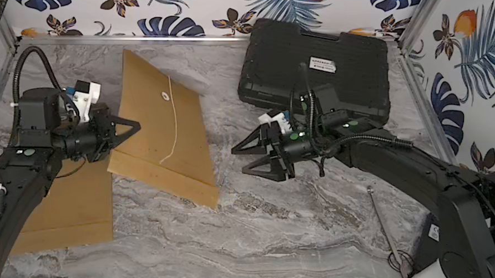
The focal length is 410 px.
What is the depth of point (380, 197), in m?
0.93
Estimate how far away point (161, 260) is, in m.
0.85
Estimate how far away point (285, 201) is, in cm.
92.8
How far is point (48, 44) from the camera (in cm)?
124.1
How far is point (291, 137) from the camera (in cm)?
77.4
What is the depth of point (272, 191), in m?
0.94
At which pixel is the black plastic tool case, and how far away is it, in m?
(345, 73), 1.068 m
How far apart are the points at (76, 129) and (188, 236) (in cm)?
35.1
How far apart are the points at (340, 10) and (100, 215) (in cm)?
86.9
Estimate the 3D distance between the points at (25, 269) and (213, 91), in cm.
60.9
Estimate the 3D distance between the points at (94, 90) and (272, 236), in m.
0.48
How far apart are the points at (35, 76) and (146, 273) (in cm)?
63.9
